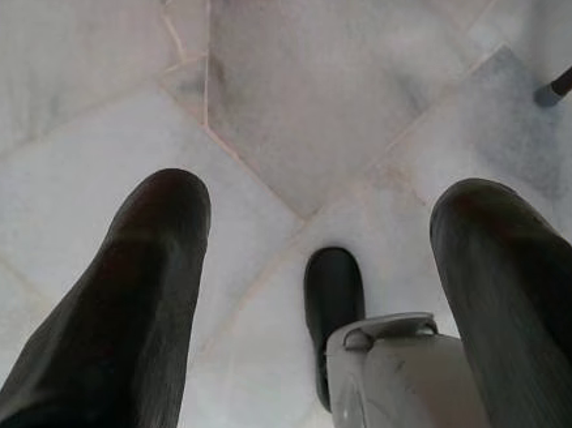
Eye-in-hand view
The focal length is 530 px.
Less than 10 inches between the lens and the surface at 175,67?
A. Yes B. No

B.

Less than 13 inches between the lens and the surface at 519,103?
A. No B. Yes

A.

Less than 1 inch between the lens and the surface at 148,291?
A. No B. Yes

A.

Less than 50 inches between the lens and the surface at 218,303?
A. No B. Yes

B.

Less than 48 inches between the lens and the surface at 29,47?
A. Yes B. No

A.

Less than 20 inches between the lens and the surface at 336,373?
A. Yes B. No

A.

